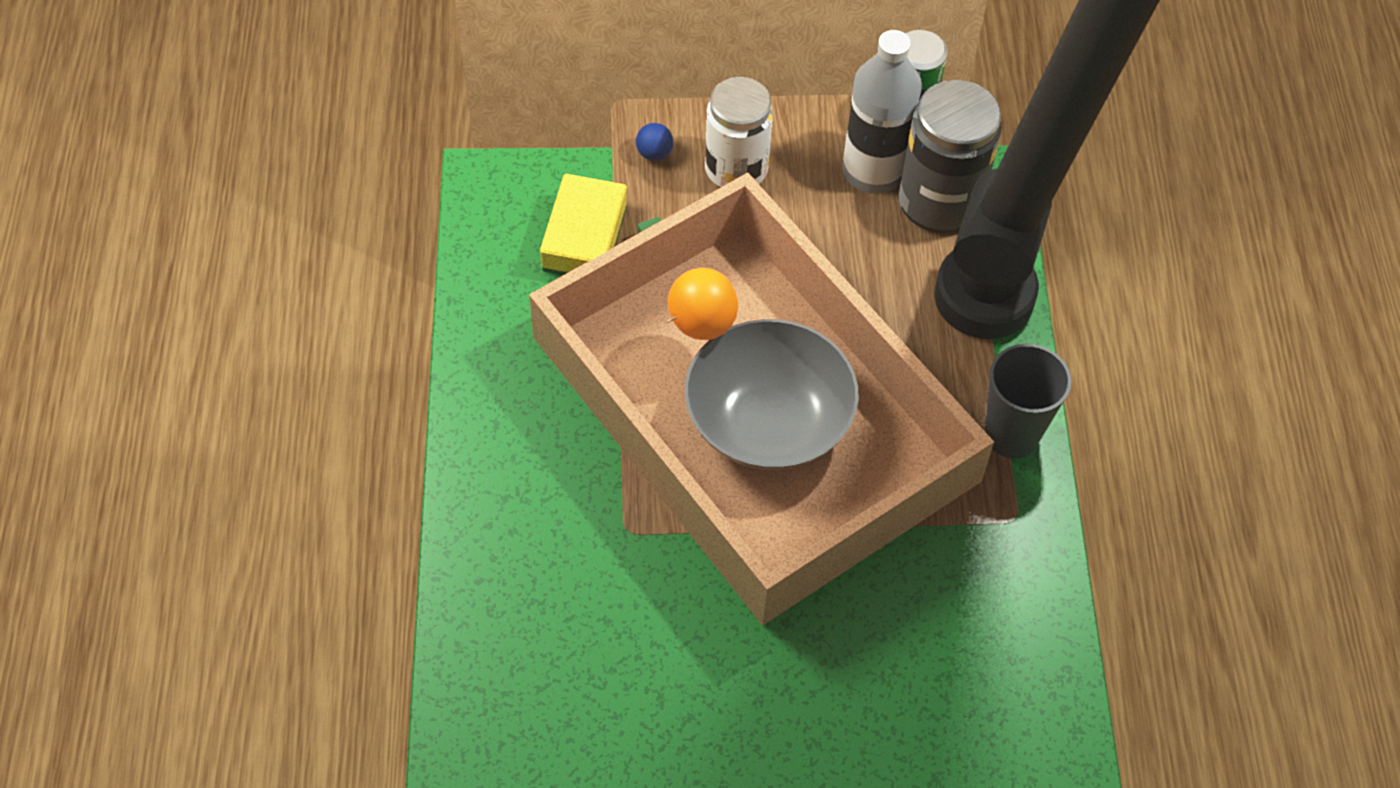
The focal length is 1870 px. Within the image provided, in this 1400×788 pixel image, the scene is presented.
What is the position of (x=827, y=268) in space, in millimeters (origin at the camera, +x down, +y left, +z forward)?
(-122, -124, 1812)

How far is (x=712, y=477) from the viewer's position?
1770mm

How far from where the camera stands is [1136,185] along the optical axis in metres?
2.970

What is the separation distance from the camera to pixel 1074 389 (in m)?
2.766

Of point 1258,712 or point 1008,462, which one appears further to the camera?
point 1258,712

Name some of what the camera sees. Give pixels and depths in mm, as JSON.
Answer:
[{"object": "cup", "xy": [1026, 388], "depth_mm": 1783}]

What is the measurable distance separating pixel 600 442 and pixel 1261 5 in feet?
6.164

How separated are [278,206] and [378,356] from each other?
0.328 m

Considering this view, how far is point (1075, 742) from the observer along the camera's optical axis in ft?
5.391

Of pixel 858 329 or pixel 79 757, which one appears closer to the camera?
pixel 858 329

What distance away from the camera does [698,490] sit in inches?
66.16

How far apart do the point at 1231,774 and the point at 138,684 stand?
1.449 meters

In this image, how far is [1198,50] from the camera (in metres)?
3.123

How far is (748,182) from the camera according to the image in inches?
73.45

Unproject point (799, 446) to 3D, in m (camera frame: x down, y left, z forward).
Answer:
(0.050, -0.095, 1.784)

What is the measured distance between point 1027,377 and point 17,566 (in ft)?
4.943

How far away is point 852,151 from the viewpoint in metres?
1.922

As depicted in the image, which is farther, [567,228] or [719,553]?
[567,228]
